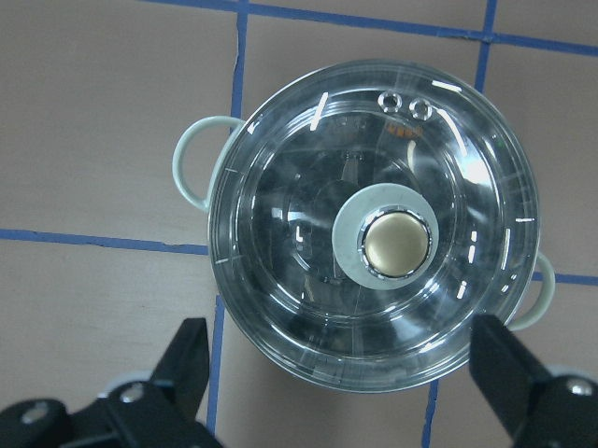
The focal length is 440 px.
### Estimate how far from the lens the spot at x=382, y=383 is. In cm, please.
In this image, the depth of the spot at x=382, y=383 is roughly 32.2 centimetres.

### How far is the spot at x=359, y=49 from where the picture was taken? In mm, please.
The spot at x=359, y=49 is at a depth of 436 millimetres.

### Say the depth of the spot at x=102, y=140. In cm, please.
The estimated depth of the spot at x=102, y=140 from the camera is 43.0 centimetres.

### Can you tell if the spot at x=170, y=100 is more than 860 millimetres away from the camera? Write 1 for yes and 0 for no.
0

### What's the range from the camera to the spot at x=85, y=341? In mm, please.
The spot at x=85, y=341 appears at a camera distance of 453 millimetres.

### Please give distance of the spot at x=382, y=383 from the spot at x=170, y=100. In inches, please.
As the crow flies, the spot at x=382, y=383 to the spot at x=170, y=100 is 12.7 inches.

